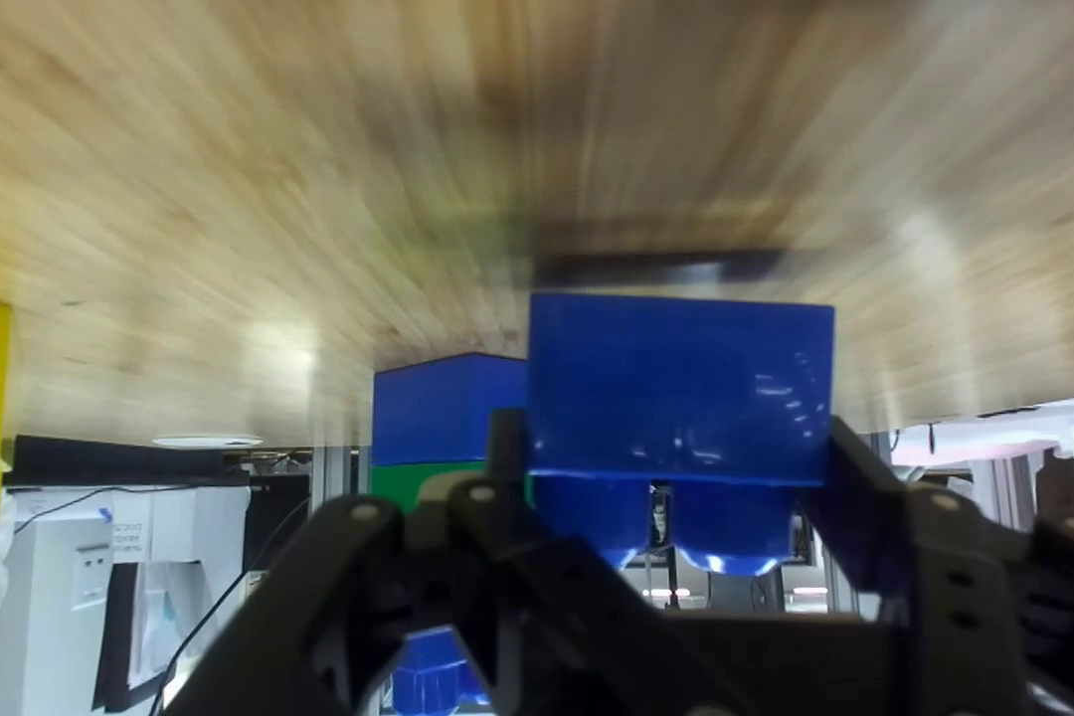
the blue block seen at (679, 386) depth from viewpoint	14 cm
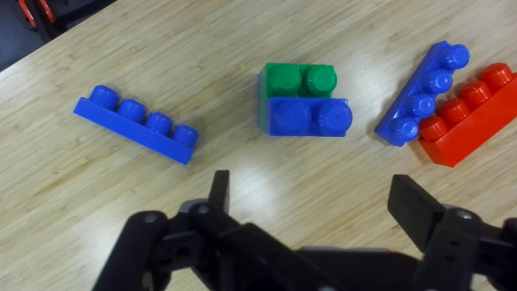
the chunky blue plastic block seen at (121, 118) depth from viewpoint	31 cm
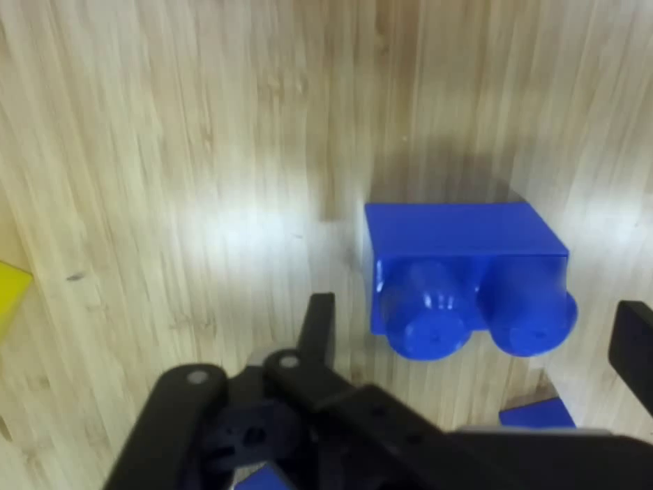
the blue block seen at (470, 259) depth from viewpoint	15 cm
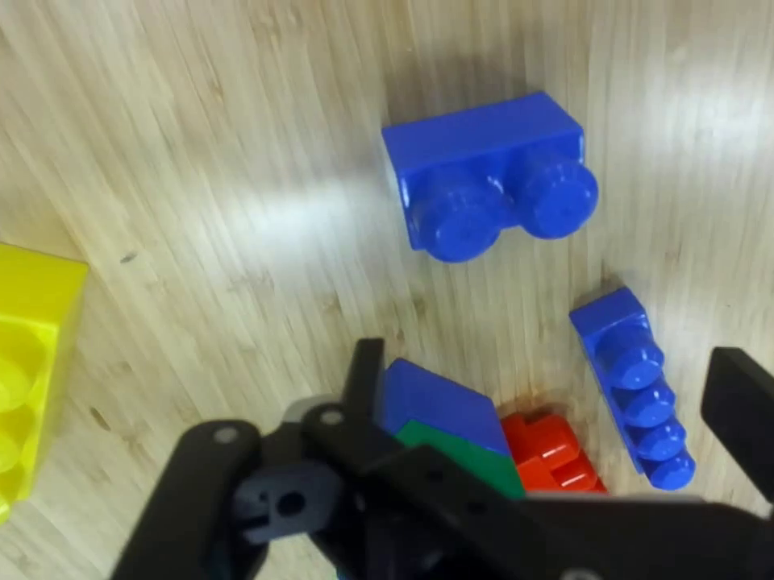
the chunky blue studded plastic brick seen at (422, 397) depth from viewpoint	27 cm
